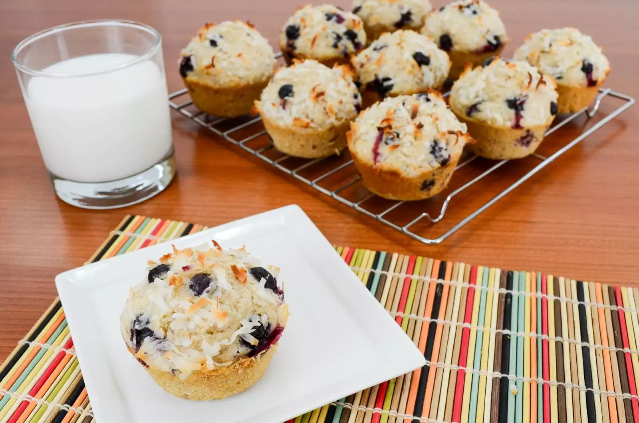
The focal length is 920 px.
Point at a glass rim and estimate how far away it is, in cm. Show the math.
Location: (81, 25)
Edges: (11, 55), (160, 36)
Size in pixels = √((160 - 11)² + (55 - 36)²) = 150 px
Physical size ≈ 8.5 cm
Depth = focal length × physical size / size in pixels = 920 × 8.5 / 150 = 52.1 cm
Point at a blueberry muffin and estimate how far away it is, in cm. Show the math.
Location: (204, 321)
Edges: (127, 348), (282, 294)
Size in pixels = √((282 - 127)² + (348 - 294)²) = 164 px
Physical size ≈ 7.1 cm
Depth = focal length × physical size / size in pixels = 920 × 7.1 / 164 = 39.8 cm
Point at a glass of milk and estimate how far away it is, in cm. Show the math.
Location: (100, 110)
Edges: (74, 23), (127, 204)
Size in pixels = √((127 - 74)² + (204 - 23)²) = 189 px
Physical size ≈ 10.6 cm
Depth = focal length × physical size / size in pixels = 920 × 10.6 / 189 = 51.6 cm
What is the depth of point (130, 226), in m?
0.519
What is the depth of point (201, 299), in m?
0.398
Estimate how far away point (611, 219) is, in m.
0.532
